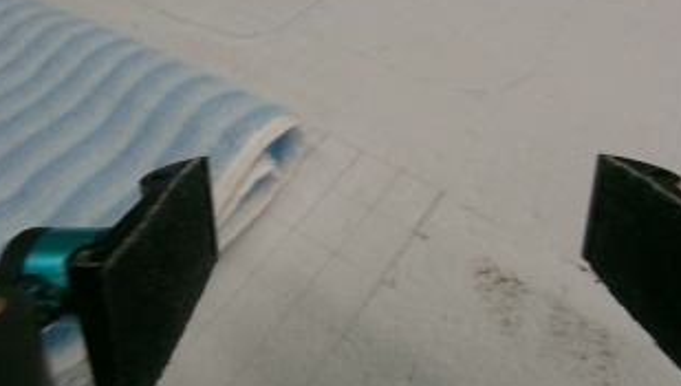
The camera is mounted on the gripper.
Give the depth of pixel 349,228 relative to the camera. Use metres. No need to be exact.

about 0.18 m

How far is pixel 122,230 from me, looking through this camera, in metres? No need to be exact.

about 0.07 m

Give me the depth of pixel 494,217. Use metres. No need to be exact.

about 0.18 m

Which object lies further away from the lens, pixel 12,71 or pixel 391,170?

pixel 12,71

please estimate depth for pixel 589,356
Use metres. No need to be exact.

about 0.15 m

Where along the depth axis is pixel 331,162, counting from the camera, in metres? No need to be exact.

about 0.20 m

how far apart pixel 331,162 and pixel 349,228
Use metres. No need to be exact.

about 0.03 m

